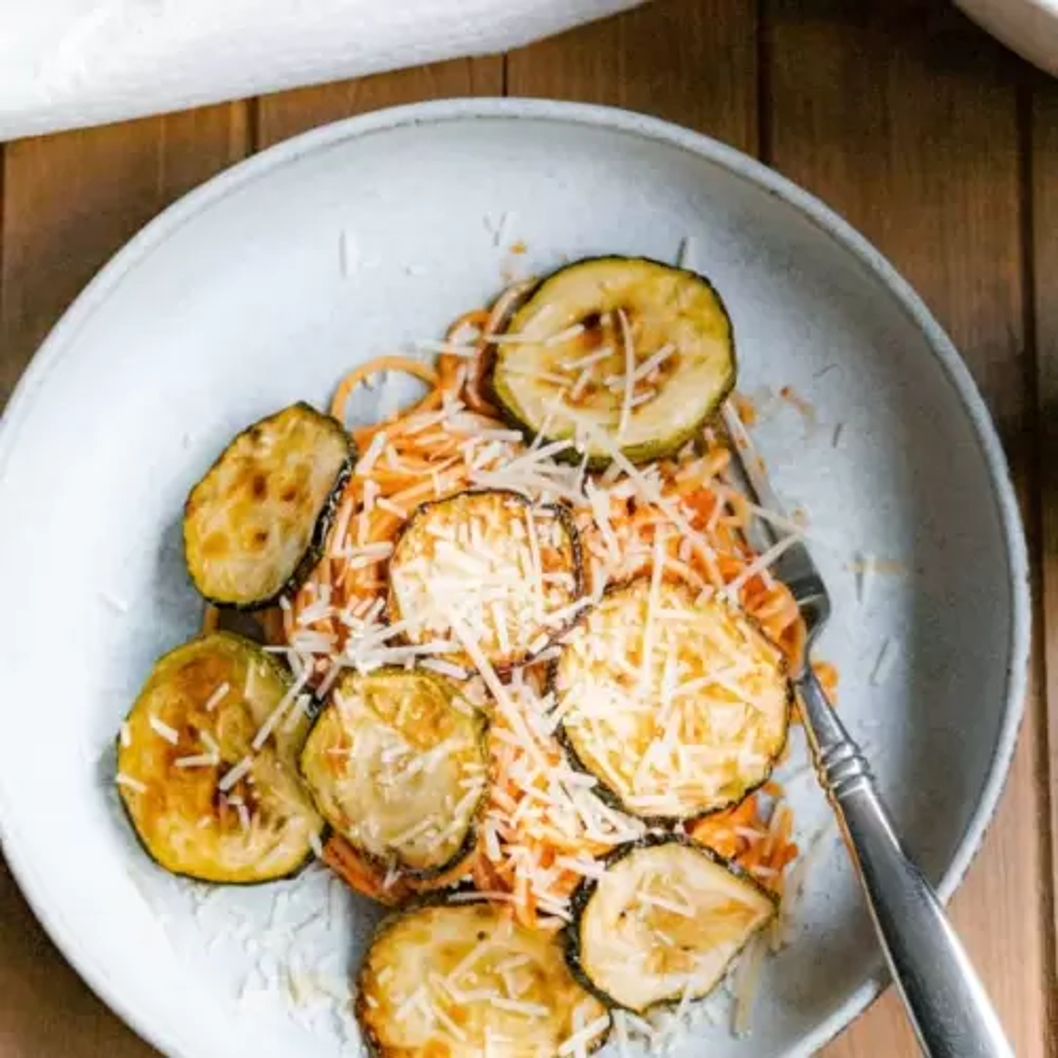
Estimate the zucchini slice with green skin at pixel (219, 764)'s real width, not how big it looks in the image. Round it. Say it as you would aloud.

six centimetres

